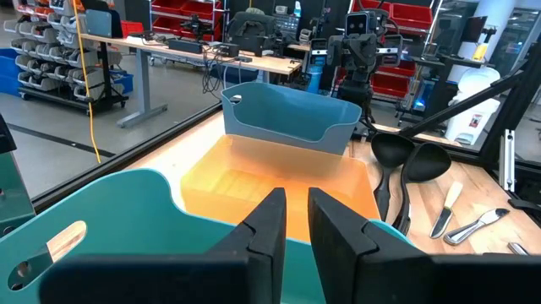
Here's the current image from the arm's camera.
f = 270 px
Cam-frame TCP up/down to face the blade located at 440,225	down
sideways alignment to the silver table knife located at 459,235	right 28.2 centimetres
the blade located at 440,225 left-right relation to gripper	right
the silver table knife located at 459,235 above/below tool axis (wrist cam)	down 20.9 centimetres
approach-axis distance from the jaw tips to the silver table knife located at 459,235	26.1 centimetres
